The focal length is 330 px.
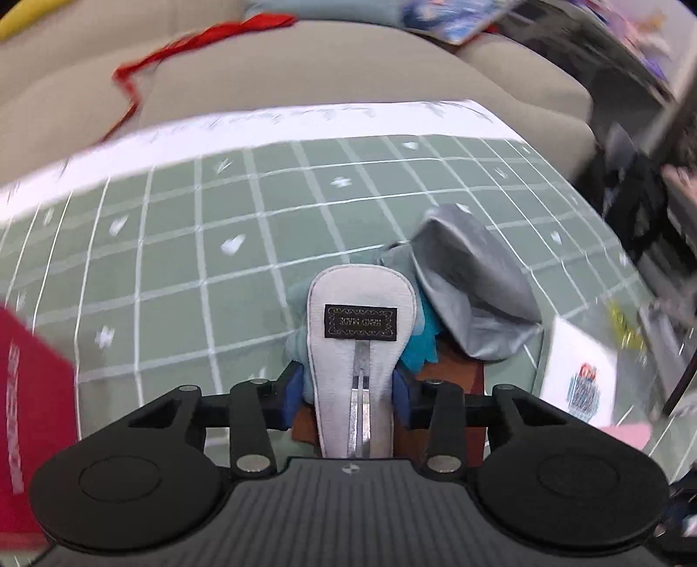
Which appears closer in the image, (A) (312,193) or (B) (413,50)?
(A) (312,193)

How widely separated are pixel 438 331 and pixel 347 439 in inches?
3.15

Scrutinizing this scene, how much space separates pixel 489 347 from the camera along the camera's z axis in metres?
0.18

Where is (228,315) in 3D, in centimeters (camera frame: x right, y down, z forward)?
(-7.1, 1.4, 18.0)

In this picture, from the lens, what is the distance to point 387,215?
0.25 m

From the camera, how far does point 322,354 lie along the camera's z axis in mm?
138

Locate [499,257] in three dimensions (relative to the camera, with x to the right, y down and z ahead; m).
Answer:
(0.087, -0.020, 0.176)

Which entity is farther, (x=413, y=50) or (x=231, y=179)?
(x=413, y=50)

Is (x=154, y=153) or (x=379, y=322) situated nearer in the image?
(x=379, y=322)

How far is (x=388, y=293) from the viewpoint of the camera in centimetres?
14.5

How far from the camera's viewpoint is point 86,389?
0.14 m

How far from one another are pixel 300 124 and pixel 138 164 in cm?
17.5

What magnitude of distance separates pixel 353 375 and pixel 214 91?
0.43 m

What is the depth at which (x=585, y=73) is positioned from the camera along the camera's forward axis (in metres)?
1.16

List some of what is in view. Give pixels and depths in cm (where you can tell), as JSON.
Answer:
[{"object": "light grey felt pouch", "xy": [334, 370], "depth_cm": 13.6}, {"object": "silver fabric bag", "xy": [471, 287], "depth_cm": 17.4}, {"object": "red box", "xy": [31, 392]}]

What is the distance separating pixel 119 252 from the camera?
193 millimetres

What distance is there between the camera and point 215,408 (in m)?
0.09

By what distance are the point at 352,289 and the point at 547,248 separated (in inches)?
8.47
